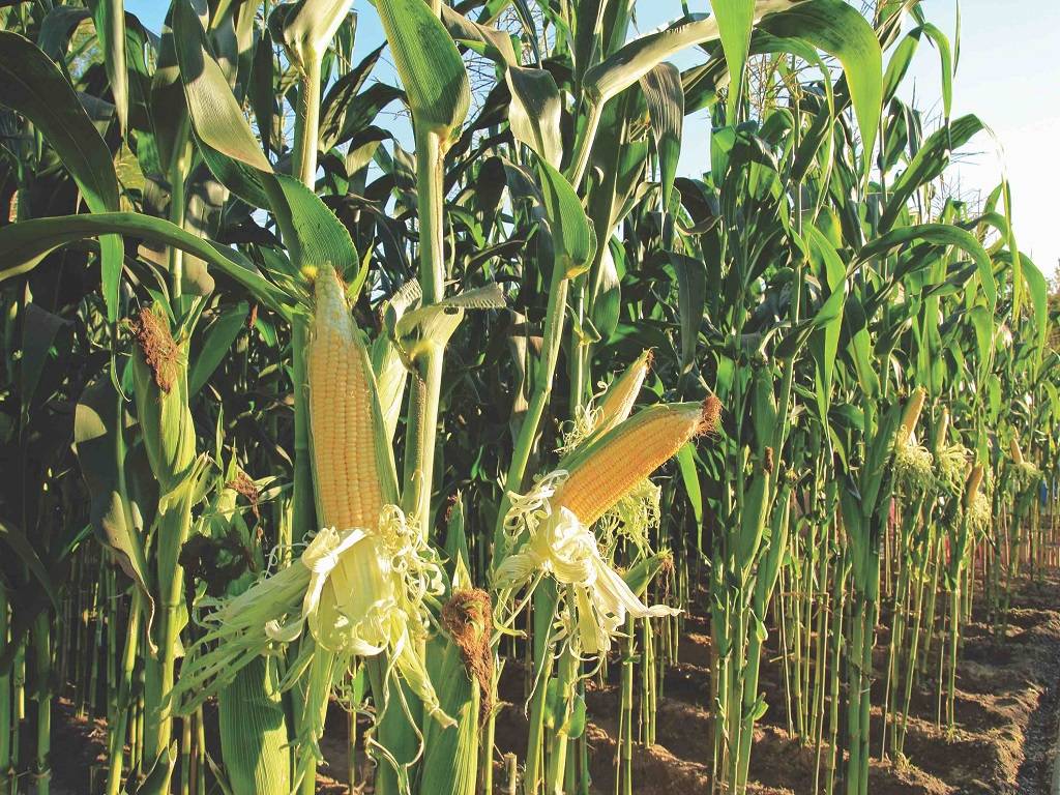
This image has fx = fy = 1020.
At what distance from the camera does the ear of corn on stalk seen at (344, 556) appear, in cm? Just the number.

62.3

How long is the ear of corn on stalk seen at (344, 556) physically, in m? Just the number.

0.301

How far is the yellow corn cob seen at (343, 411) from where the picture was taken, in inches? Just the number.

24.0

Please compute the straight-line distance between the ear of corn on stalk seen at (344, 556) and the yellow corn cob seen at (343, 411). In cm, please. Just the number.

8.9

